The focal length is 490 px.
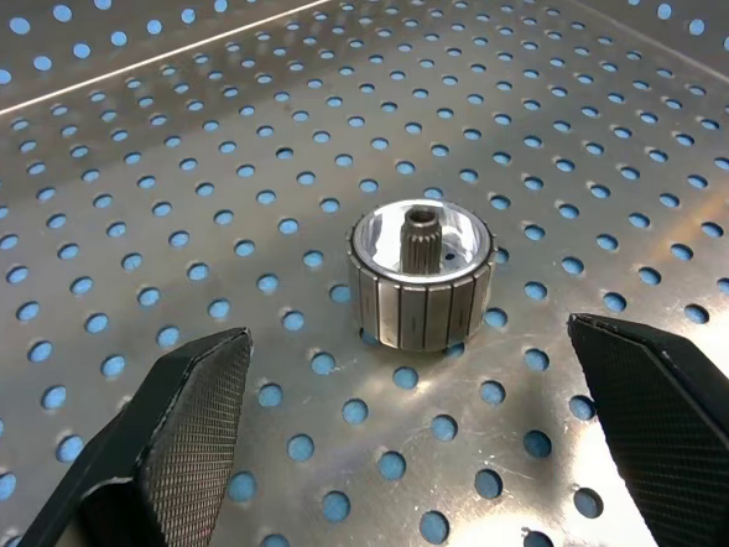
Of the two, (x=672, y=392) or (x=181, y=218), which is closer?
(x=672, y=392)

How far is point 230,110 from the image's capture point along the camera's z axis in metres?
0.21

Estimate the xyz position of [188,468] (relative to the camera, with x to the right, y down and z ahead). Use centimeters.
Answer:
(-2.6, 2.9, 7.1)

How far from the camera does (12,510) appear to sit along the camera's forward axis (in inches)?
4.63

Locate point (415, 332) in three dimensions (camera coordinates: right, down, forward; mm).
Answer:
(13, 15, 127)

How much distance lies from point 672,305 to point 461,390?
0.241 ft

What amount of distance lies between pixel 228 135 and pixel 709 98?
0.683ft

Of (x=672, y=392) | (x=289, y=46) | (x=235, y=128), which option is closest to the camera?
(x=672, y=392)

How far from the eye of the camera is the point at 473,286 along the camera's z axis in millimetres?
121

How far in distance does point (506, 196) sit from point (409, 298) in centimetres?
7.8

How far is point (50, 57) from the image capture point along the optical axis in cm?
21.1

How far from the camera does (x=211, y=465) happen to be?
8.0 centimetres

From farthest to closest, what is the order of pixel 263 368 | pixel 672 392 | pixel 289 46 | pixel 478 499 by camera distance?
pixel 289 46 > pixel 263 368 > pixel 478 499 > pixel 672 392

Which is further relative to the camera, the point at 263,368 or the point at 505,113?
the point at 505,113

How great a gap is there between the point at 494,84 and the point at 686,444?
0.19m

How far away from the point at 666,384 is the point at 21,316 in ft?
0.56

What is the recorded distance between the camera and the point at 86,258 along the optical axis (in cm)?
16.3

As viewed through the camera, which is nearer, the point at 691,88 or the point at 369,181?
the point at 369,181

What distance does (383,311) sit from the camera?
0.413ft

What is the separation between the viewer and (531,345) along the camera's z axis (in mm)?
140

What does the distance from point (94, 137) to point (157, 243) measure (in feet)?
0.23

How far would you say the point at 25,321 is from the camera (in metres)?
0.15

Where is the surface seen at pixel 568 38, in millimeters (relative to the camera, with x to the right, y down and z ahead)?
(101, -117, 240)
